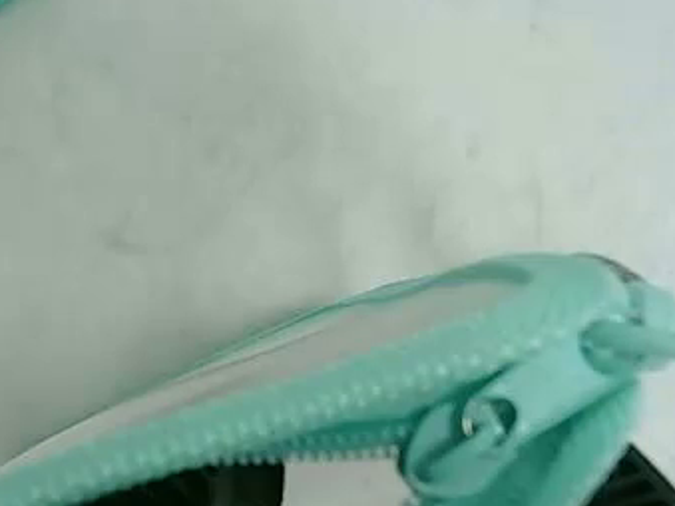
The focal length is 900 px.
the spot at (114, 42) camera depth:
292 millimeters
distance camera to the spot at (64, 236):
286 millimeters
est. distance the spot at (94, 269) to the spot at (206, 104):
64 millimeters
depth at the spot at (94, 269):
286 millimeters
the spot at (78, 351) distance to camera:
283 millimeters
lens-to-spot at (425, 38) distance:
298 millimeters
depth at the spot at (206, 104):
292 millimeters
